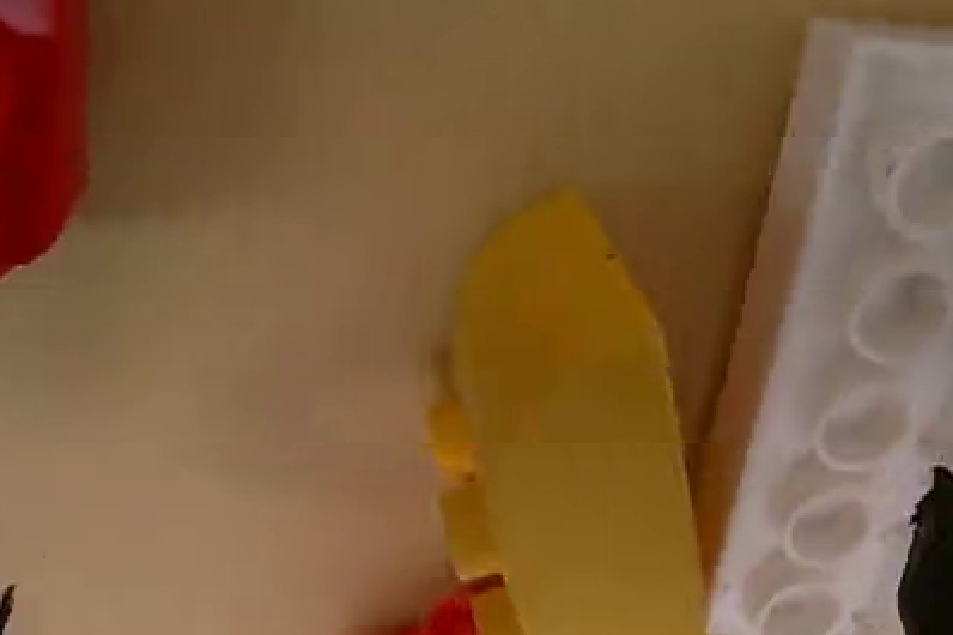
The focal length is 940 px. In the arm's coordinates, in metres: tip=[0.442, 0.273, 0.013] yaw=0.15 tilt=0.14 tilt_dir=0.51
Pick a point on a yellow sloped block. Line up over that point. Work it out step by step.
Yellow sloped block: at (585, 480)
Spot straight below the gripper: (428, 441)
Offset right in the picture ≈ 0.013 m
Offset up in the picture ≈ 0.009 m, after correcting for the viewing angle (in raw pixels, the point is below the landing spot)
Picture right, in the arm's axes = (cos(yaw), sin(yaw)) = (cos(0.15), sin(0.15)) = (0.989, 0.149)
Picture up, in the arm's axes = (-sin(yaw), cos(yaw)) = (-0.149, 0.989)
Move = offset right · picture right + offset up · picture up = 0.013 · (0.989, 0.149) + 0.009 · (-0.149, 0.989) = (0.012, 0.011) m
New position = tip + move = (0.442, 0.273) + (0.012, 0.011) = (0.454, 0.284) m
Distance to move = √(0.012² + 0.011²) = 0.016 m
Lined up before the move (within 0.02 m)? 0.016 < 0.02, so yes
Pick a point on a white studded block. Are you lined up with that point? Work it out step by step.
White studded block: at (906, 358)
Spot straight below the gripper: (428, 441)
Offset right in the picture ≈ 0.056 m
Offset up in the picture ≈ 0.010 m
Picture right, in the arm's axes = (cos(yaw), sin(yaw)) = (cos(0.15), sin(0.15)) = (0.989, 0.149)
Picture up, in the arm's axes = (-sin(yaw), cos(yaw)) = (-0.149, 0.989)
Move = offset right · picture right + offset up · picture up = 0.056 · (0.989, 0.149) + 0.010 · (-0.149, 0.989) = (0.054, 0.018) m
New position = tip + move = (0.442, 0.273) + (0.054, 0.018) = (0.496, 0.291) m
Distance to move = √(0.054² + 0.018²) = 0.057 m
Lined up (within 0.02 m)? 0.057 ≥ 0.02, so no
